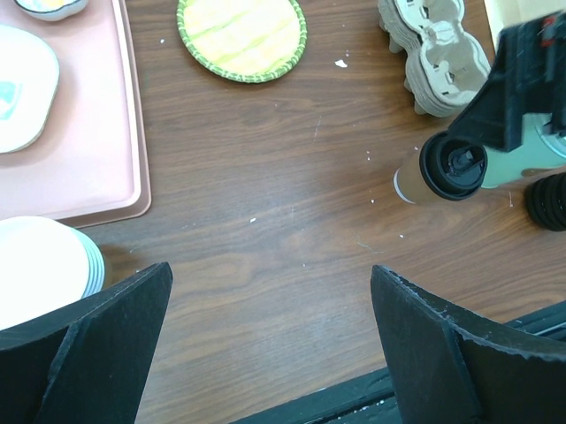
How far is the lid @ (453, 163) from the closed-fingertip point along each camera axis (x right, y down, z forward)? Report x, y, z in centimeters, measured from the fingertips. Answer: [20.5, -8.5, 26.3]
